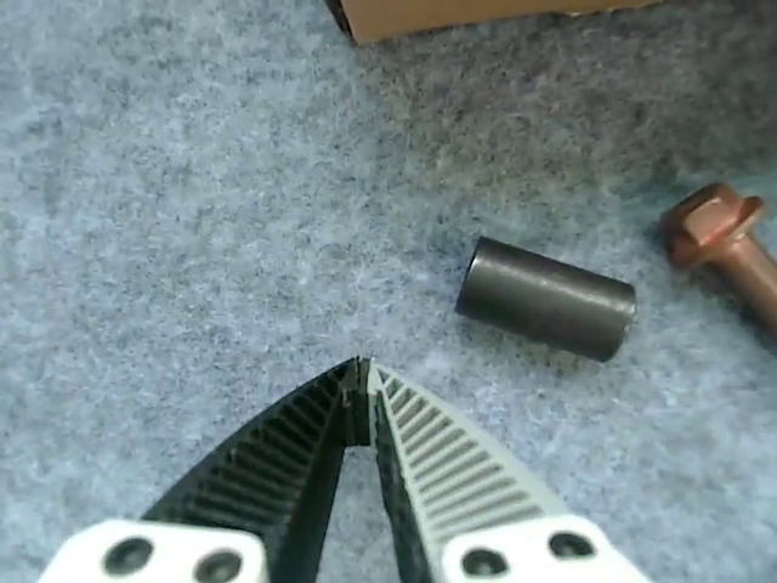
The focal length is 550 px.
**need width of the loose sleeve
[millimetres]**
Looks like 16 mm.

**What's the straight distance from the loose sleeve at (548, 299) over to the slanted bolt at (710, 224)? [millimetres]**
Somewhere around 31 mm.

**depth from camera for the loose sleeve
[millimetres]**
Estimated at 104 mm.

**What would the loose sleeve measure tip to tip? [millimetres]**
Maybe 31 mm.

